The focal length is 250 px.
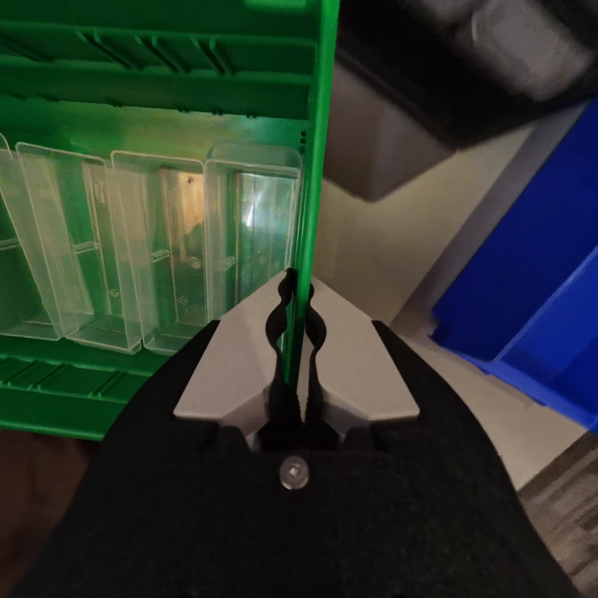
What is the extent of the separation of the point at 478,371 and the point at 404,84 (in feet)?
0.98

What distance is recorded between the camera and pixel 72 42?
0.370 feet

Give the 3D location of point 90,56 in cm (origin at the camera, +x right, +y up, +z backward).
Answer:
(-10.2, 11.9, -12.3)

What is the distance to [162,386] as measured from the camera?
71 mm

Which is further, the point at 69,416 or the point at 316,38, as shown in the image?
the point at 69,416

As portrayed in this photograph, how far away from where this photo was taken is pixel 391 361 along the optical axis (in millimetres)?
79

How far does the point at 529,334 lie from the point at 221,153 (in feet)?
1.17

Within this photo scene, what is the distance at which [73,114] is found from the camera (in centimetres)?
17.2

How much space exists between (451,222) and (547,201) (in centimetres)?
6.5

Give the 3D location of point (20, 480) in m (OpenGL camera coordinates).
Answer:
(-0.274, -0.179, -0.247)

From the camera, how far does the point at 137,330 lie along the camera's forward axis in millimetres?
207

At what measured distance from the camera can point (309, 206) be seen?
10.2cm

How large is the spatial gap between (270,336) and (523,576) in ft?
0.25

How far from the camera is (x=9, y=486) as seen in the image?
241 mm

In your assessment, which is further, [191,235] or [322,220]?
[322,220]

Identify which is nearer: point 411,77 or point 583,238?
point 583,238

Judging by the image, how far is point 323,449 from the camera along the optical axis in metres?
0.23
